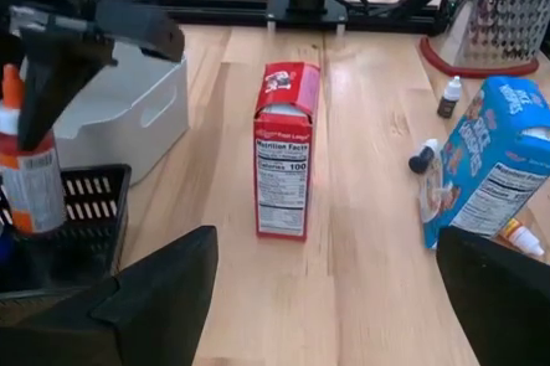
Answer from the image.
> Is the red box at (287, 150) in line with the gripper's direction of pointing to within 39 mm?
Yes.
> In the image, does the blue box at (498, 155) appear to the left of the gripper?
No.
> Is the orange nozzle within 400 mm of the gripper fingertips along a straight line?
Yes.
> The orange nozzle won't move. To reach it, does the blue box at (498, 155) go up or down in the image?
up
